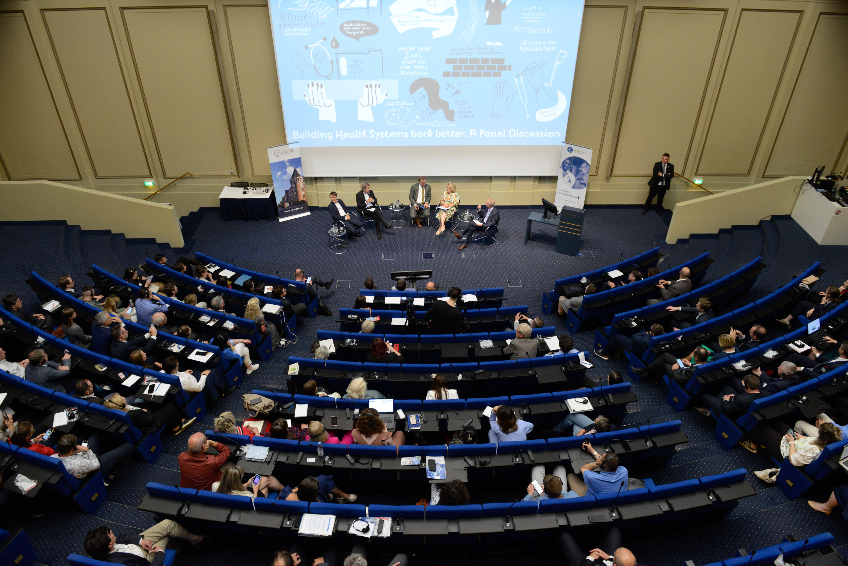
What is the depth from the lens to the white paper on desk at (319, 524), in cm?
446.1
